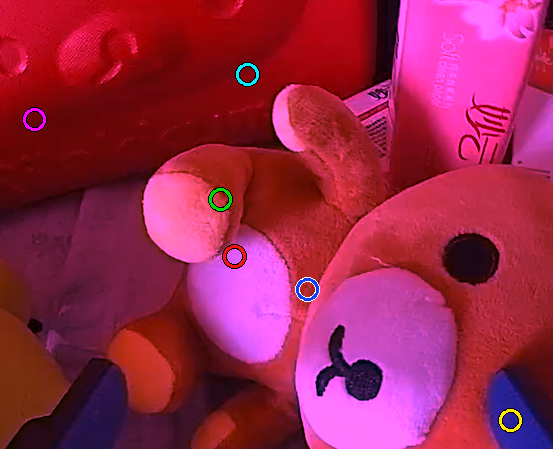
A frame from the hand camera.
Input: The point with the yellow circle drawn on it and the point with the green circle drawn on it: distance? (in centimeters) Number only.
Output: 9.9
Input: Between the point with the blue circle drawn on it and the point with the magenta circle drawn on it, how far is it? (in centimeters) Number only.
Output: 17.1
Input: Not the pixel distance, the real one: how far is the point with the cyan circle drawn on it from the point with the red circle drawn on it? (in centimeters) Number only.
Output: 13.3
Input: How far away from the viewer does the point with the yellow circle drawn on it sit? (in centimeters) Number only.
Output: 9.6
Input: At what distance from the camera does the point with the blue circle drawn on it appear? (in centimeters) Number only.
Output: 16.2
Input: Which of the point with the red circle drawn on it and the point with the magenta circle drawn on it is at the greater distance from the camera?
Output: point with the magenta circle drawn on it
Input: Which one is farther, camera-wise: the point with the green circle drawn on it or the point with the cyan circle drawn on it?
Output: point with the cyan circle drawn on it
